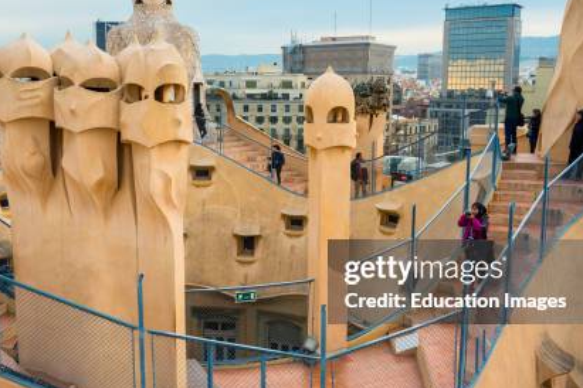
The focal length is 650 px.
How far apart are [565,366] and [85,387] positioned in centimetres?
845

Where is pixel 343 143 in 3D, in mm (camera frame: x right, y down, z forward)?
(1040, -1009, 12997)

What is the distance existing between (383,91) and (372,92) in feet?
1.64

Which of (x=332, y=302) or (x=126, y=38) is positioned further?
(x=126, y=38)

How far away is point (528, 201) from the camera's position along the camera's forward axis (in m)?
15.0

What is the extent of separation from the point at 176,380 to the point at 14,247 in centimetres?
344

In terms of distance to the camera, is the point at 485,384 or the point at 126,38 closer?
the point at 485,384

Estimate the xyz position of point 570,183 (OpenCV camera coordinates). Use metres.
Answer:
(5.80, -0.23, 13.86)

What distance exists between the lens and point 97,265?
393 inches

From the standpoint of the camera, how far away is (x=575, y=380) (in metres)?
13.4

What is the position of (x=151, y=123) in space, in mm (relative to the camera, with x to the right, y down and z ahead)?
(-2026, -1013, 9187)

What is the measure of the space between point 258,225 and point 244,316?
2973 mm

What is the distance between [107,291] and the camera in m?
10.0

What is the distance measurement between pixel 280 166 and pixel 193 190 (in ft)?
9.88

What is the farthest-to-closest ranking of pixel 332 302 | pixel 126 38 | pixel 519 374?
1. pixel 126 38
2. pixel 332 302
3. pixel 519 374

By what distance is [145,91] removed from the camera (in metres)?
9.34

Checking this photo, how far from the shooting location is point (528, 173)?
16.3 meters

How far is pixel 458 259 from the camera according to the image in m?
12.4

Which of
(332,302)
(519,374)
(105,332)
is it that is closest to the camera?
(105,332)

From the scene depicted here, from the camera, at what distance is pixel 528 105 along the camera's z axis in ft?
204

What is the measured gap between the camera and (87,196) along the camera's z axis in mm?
9816

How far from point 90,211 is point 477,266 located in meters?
6.67
